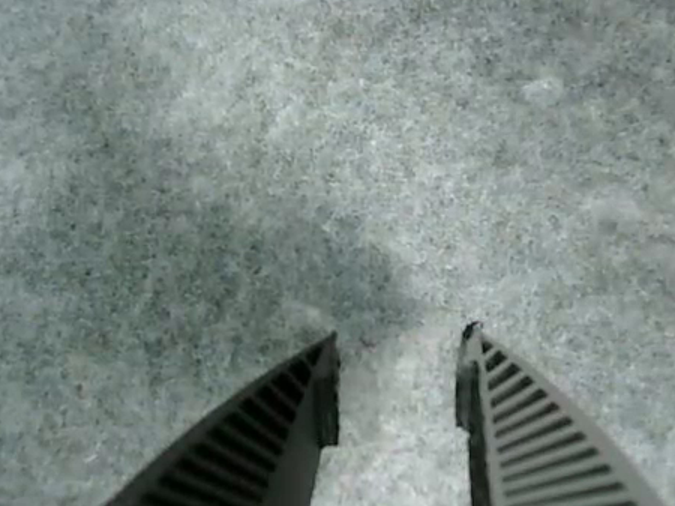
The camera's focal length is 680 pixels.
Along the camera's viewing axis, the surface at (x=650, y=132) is 14.7 centimetres out.
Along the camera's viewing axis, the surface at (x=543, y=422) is 9.3 centimetres out.
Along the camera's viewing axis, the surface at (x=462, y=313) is 15.1 centimetres out.
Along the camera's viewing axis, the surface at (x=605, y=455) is 8.5 centimetres out.
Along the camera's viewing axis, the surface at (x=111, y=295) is 16.9 centimetres out.
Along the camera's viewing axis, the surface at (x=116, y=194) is 17.2 centimetres out.
